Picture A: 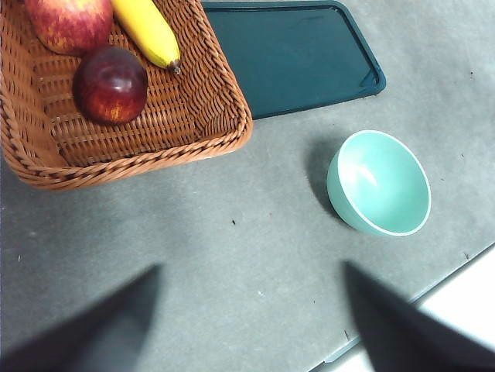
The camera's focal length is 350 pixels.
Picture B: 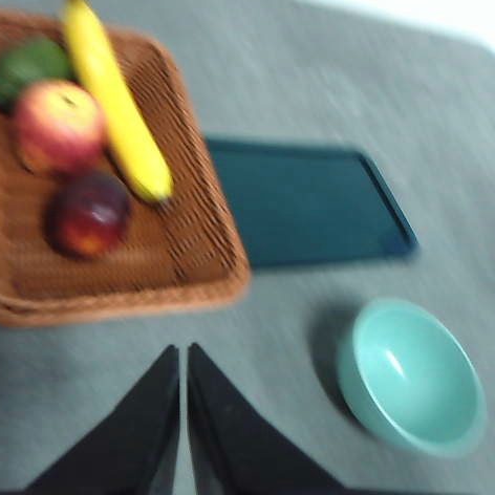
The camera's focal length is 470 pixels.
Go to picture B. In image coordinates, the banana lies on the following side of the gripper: left.
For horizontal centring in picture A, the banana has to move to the right.
